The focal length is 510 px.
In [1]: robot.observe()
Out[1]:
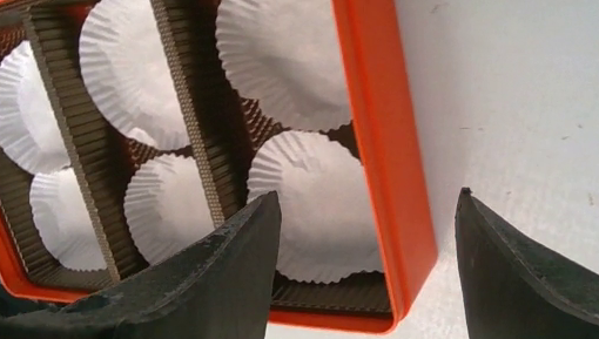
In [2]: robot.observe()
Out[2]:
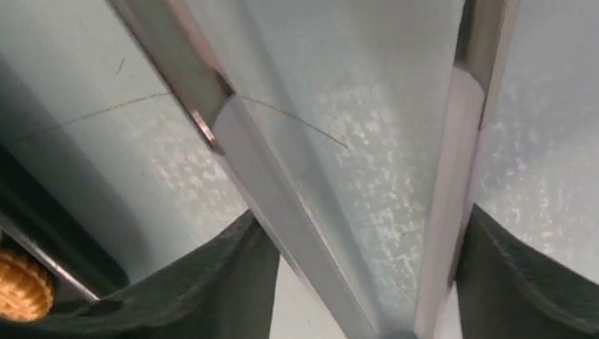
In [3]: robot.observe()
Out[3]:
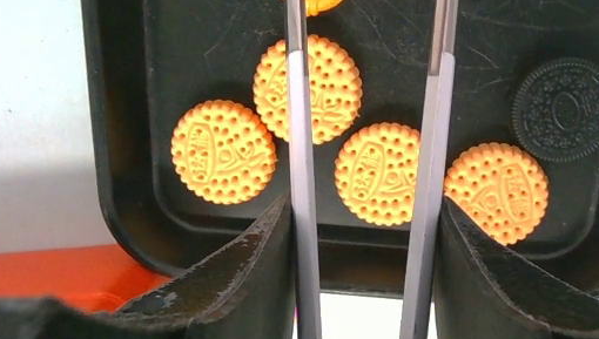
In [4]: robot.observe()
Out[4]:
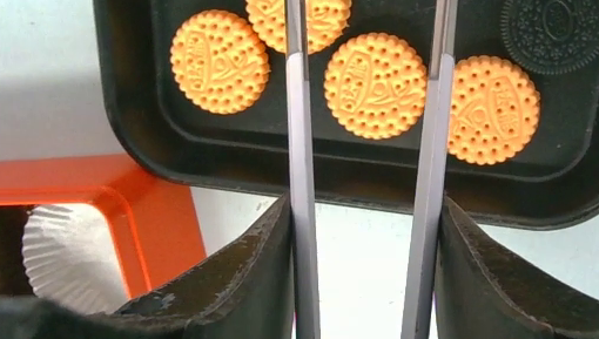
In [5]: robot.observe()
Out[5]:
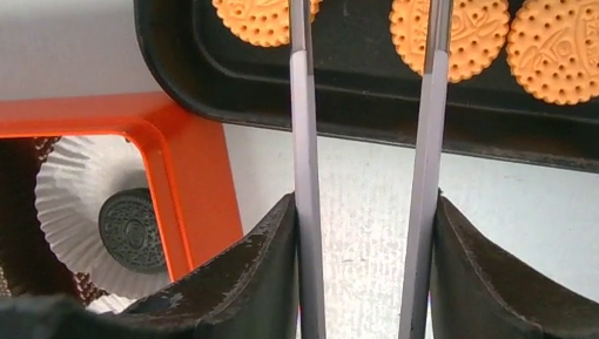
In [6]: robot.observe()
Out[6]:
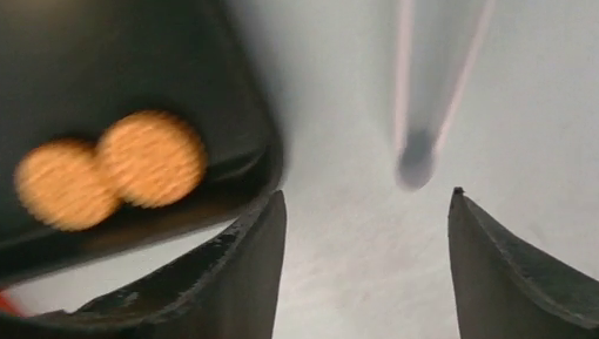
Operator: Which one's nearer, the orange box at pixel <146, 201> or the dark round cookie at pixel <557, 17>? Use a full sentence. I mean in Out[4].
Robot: Of the orange box at pixel <146, 201> and the dark round cookie at pixel <557, 17>, nearest the camera position is the dark round cookie.
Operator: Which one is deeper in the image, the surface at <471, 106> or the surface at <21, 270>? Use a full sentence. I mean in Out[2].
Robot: Comparing the surface at <471, 106> and the surface at <21, 270>, the more distant object is the surface at <21, 270>.
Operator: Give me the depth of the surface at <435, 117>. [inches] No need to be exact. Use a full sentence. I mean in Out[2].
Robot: Relative to the camera, the surface at <435, 117> sits at a depth of 5 inches.
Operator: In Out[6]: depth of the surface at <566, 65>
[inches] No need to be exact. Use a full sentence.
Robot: The surface at <566, 65> is at a depth of 8 inches.
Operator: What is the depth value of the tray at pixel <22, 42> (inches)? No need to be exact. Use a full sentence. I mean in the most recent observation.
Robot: The depth of the tray at pixel <22, 42> is 10 inches.
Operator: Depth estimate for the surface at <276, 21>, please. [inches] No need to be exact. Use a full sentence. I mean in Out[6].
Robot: From the lens, the surface at <276, 21> is about 9 inches away.
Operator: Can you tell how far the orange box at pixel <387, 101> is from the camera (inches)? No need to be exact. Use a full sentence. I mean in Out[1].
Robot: From where the picture was taken, the orange box at pixel <387, 101> is about 9 inches away.
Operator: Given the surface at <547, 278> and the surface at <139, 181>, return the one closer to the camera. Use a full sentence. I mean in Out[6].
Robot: Of the surface at <547, 278> and the surface at <139, 181>, the shallower in depth is the surface at <547, 278>.
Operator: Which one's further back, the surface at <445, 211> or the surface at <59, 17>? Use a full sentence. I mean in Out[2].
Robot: Looking at the surface at <445, 211> and the surface at <59, 17>, the one further back is the surface at <445, 211>.
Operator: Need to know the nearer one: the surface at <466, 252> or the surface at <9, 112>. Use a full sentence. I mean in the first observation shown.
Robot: Between the surface at <466, 252> and the surface at <9, 112>, the lens is nearest to the surface at <466, 252>.
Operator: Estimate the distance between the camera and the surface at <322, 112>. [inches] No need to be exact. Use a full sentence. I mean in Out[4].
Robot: Measured from the camera, the surface at <322, 112> is 10 inches away.
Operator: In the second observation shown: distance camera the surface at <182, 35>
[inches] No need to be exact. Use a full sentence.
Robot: The range from the camera to the surface at <182, 35> is 5 inches.
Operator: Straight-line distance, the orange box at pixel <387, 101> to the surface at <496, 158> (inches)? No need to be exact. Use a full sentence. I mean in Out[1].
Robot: Going straight from the orange box at pixel <387, 101> to the surface at <496, 158> covers 3 inches.
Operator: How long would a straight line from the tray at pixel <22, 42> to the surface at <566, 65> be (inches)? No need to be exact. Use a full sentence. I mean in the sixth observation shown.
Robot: The vector from the tray at pixel <22, 42> to the surface at <566, 65> has a length of 10 inches.
